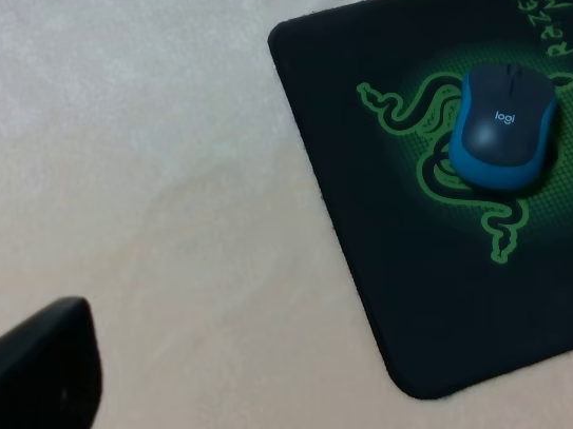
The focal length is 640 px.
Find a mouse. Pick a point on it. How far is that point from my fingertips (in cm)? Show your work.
Where the fingertips would meet: at (353, 335), depth ≈ 12.4 cm
Mouse: at (500, 131), depth ≈ 36.7 cm
Ahead = object depth - fingertip depth = 36.7 - 12.4 = 24.3 cm
Right of the fingertips ≈ 9.1 cm
Down from the fingertips ≈ -5.8 cm
Total distance = sqrt(ahead^2 + right^2 + down^2) = sqrt(24.3^2 + 9.1^2 + (-5.8)^2) = 26.6 cm
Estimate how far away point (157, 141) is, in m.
0.414
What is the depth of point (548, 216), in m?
0.377
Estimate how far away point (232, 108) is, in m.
0.427
